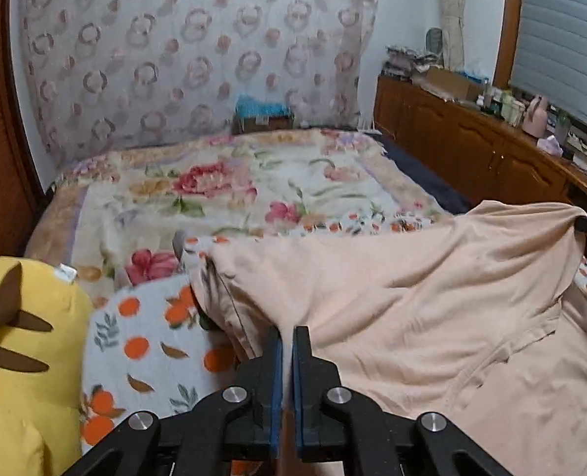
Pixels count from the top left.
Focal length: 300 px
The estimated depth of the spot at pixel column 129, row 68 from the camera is 4 feet.
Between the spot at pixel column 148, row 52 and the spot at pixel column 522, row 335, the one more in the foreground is the spot at pixel column 522, row 335.
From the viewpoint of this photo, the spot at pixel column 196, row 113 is 5 feet away.
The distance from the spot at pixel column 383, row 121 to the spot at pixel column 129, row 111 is 5 feet.
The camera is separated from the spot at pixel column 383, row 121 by 7 feet.
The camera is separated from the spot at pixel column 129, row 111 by 5 feet.
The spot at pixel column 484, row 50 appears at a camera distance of 5 feet.
